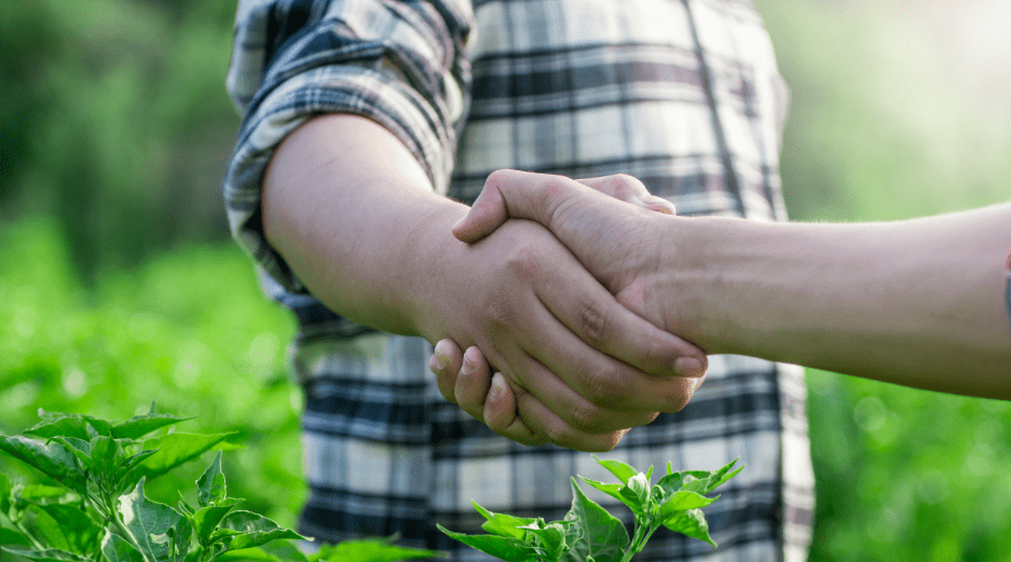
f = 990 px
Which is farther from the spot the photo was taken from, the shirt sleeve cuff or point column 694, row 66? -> Point column 694, row 66
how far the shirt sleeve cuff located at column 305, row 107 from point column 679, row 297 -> Roughly 0.216 meters
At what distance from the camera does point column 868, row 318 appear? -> Roughly 0.386 meters
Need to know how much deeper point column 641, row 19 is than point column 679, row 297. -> Roughly 0.232 meters
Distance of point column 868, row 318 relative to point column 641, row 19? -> Roughly 0.341 meters
